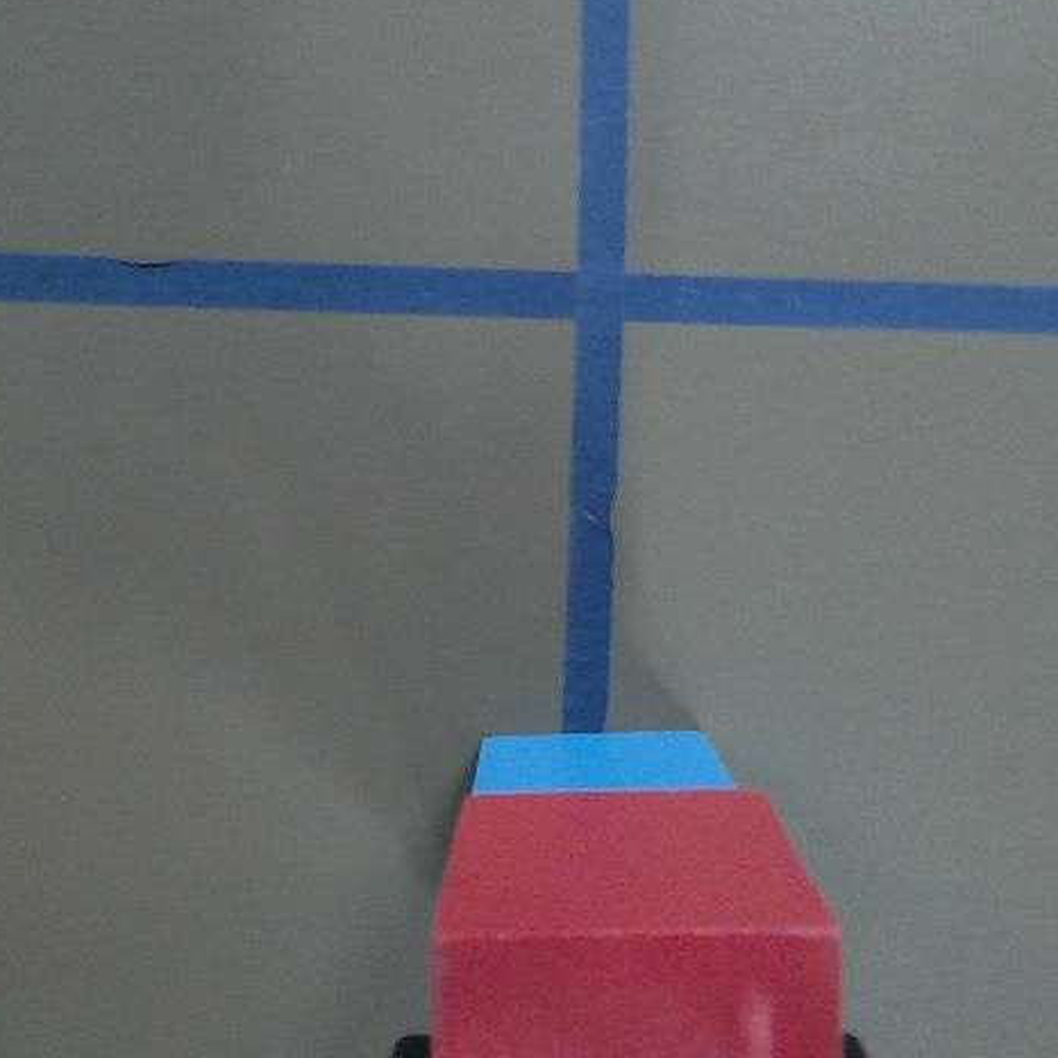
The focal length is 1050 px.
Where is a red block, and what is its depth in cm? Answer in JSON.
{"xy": [609, 922], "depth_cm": 13.5}
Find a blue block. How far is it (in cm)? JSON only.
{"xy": [559, 761], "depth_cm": 21.4}
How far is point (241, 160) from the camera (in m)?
0.221
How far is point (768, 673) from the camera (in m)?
0.232
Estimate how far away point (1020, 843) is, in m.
0.236
